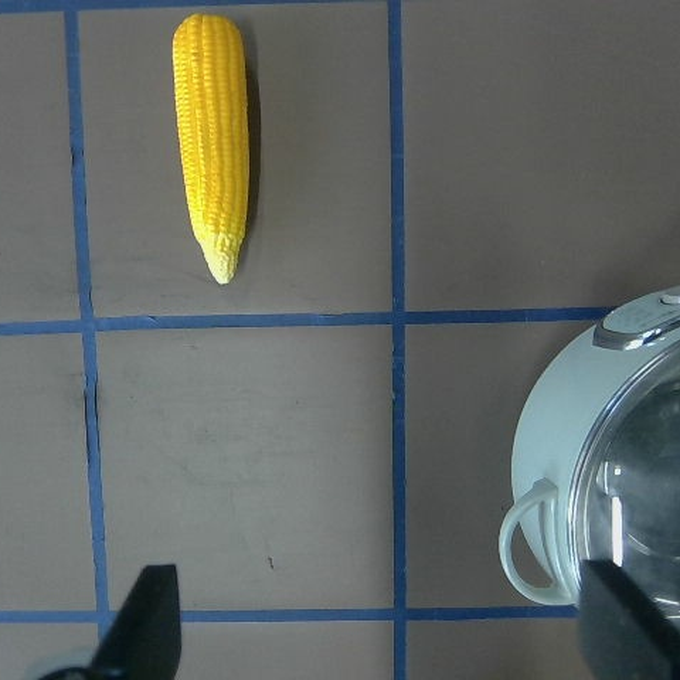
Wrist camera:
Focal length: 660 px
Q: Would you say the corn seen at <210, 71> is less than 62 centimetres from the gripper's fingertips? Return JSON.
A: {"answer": true}
